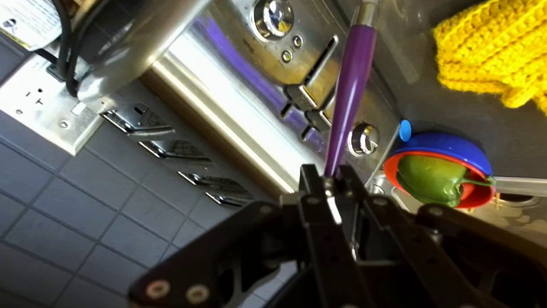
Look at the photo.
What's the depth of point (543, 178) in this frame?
About 44.4 centimetres.
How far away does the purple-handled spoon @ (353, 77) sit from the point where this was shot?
About 13.8 centimetres.
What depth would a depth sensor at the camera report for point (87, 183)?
About 46.3 centimetres.
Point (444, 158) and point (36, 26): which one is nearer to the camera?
Point (36, 26).
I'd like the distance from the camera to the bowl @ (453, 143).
About 43.4 centimetres.
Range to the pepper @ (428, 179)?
About 42.6 centimetres.
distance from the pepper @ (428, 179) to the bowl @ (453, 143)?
About 5.9 centimetres.
